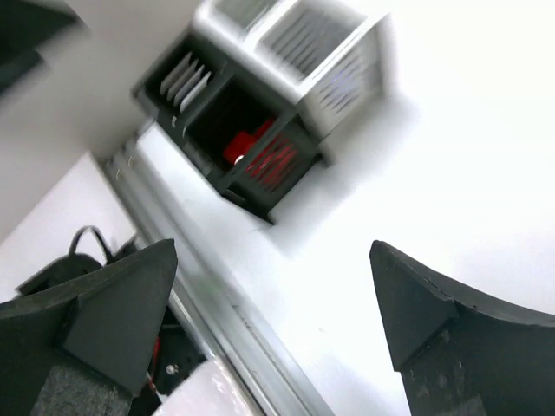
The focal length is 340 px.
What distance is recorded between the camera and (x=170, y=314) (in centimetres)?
42.4

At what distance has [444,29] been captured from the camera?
1.362 ft

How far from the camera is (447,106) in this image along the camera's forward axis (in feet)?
1.269

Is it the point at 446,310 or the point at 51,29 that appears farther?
the point at 51,29

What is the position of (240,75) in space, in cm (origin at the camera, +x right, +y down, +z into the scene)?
(-4.4, -12.7, 33.3)

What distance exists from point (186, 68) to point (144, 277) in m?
0.347

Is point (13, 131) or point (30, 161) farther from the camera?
point (30, 161)

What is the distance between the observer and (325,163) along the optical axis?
417mm

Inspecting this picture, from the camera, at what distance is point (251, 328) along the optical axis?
1.301ft

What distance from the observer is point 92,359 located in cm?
8.6

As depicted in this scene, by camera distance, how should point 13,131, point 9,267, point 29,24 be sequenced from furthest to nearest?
point 9,267 → point 13,131 → point 29,24

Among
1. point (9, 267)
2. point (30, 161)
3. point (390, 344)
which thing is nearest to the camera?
point (390, 344)

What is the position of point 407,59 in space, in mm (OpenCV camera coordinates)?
(152, -182, 421)

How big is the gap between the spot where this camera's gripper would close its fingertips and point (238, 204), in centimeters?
19.6

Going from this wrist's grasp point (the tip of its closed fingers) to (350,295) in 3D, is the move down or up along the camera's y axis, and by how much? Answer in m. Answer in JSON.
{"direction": "down", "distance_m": 0.077}

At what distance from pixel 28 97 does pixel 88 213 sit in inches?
7.07

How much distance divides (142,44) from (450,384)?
22.47 inches

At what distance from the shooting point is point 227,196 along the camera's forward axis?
12.48 inches

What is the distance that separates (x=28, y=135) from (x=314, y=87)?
0.439 metres

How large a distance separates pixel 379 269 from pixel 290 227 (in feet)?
0.911

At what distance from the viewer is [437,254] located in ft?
1.136

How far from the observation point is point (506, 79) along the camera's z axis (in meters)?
0.373

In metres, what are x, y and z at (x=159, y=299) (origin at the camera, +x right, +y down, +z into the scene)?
(-0.048, 0.036, 0.130)

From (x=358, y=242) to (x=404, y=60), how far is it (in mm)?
237

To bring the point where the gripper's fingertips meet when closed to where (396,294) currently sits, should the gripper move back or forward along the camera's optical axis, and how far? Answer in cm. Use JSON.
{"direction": "back", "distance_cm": 3.5}

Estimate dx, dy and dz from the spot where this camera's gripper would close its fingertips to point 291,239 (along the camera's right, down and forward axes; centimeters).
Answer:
(1.4, 2.1, 25.7)

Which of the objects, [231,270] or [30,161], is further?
[30,161]
